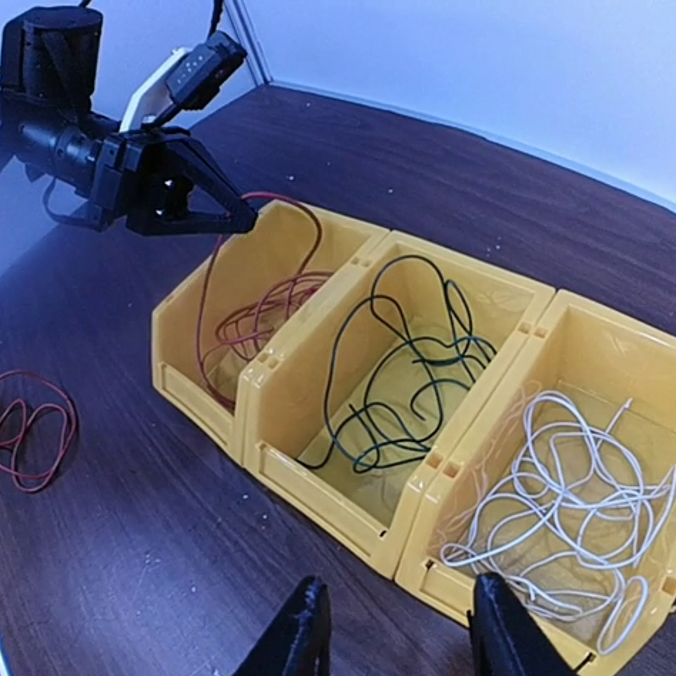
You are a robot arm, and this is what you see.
Prompt: How far back from the lens is the yellow bin near (591, 352)?
Response: Roughly 10.5 inches

Prompt: Where does the yellow bin near (591, 352) sit laterally compared with the fingertips?
Response: Right 4.5 inches

